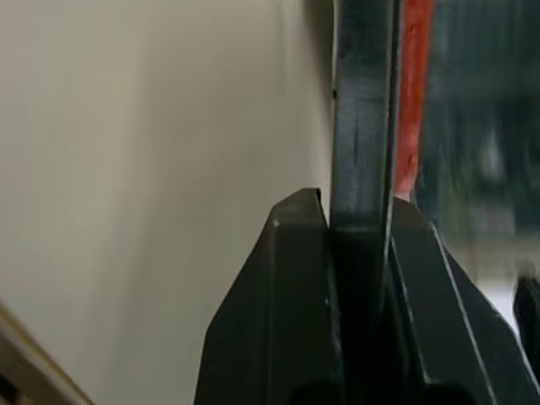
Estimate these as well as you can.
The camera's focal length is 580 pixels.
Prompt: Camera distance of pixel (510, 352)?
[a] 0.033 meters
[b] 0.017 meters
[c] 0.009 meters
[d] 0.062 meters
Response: [d]

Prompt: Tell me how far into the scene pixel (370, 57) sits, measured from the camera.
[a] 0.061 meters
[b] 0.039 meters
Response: [a]

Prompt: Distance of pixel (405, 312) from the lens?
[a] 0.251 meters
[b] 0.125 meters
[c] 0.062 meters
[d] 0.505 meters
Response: [c]

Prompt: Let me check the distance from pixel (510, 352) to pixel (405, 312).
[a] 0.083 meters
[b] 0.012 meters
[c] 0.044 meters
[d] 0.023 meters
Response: [b]

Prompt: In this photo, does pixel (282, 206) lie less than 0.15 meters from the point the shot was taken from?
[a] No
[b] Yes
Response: [b]

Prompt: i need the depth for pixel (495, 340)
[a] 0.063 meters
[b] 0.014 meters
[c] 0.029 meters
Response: [a]

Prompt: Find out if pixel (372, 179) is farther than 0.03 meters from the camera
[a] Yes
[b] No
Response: [a]

